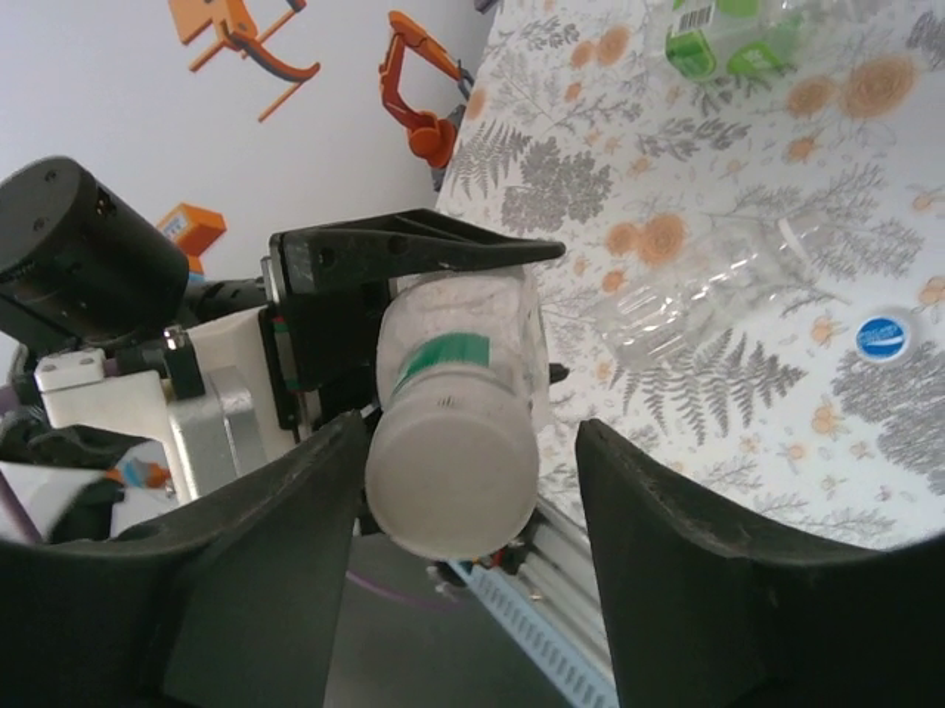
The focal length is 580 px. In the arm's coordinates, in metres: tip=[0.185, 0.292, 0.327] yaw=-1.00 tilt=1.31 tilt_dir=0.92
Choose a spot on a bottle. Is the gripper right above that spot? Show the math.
Bottle: pixel (458, 332)
Spot straight below the gripper: (468, 426)
Gap right in the image ≈ -0.021 m
Gap up in the image ≈ 0.032 m
Image right, in the arm's axes = (cos(yaw), sin(yaw)) = (cos(-1.00), sin(-1.00)) = (0.540, -0.841)
Image up, in the arm's axes = (-sin(yaw), cos(yaw)) = (0.841, 0.540)
Move = gap right × image right + gap up × image up = -0.021 × (0.540, -0.841) + 0.032 × (0.841, 0.540) = (0.016, 0.035) m
Goal = tip + move = (0.185, 0.292) + (0.016, 0.035) = (0.201, 0.327) m
Distance to move = √(0.016² + 0.035²) = 0.038 m
Lined up (within 0.02 m)? 0.038 ≥ 0.02, so no
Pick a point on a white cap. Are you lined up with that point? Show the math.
White cap: pixel (451, 480)
Spot straight below the gripper: (468, 426)
Gap right in the image ≈ 0.012 m, ignoring height (the point only appears left of the landing spot because of the viewpoint)
Gap up in the image ≈ -0.014 m
Image right, in the arm's axes = (cos(yaw), sin(yaw)) = (cos(-1.00), sin(-1.00)) = (0.540, -0.841)
Image up, in the arm's axes = (-sin(yaw), cos(yaw)) = (0.841, 0.540)
Move = gap right × image right + gap up × image up = 0.012 × (0.540, -0.841) + (-0.014) × (0.841, 0.540) = (-0.005, -0.018) m
Goal = tip + move = (0.185, 0.292) + (-0.005, -0.018) = (0.180, 0.274) m
Distance to move = √((-0.005)² + (-0.018)²) = 0.019 m
Lined up (within 0.02 m)? 0.019 < 0.02, so yes
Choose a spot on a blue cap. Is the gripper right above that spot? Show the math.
Blue cap: pixel (886, 337)
Spot straight below the gripper: (468, 426)
Gap right in the image ≈ 0.013 m
Gap up in the image ≈ 0.077 m
Image right, in the arm's axes = (cos(yaw), sin(yaw)) = (cos(-1.00), sin(-1.00)) = (0.540, -0.841)
Image up, in the arm's axes = (-sin(yaw), cos(yaw)) = (0.841, 0.540)
Move = gap right × image right + gap up × image up = 0.013 × (0.540, -0.841) + 0.077 × (0.841, 0.540) = (0.072, 0.031) m
Goal = tip + move = (0.185, 0.292) + (0.072, 0.031) = (0.257, 0.323) m
Distance to move = √(0.072² + 0.031²) = 0.078 m
Lined up (within 0.02 m)? 0.078 ≥ 0.02, so no
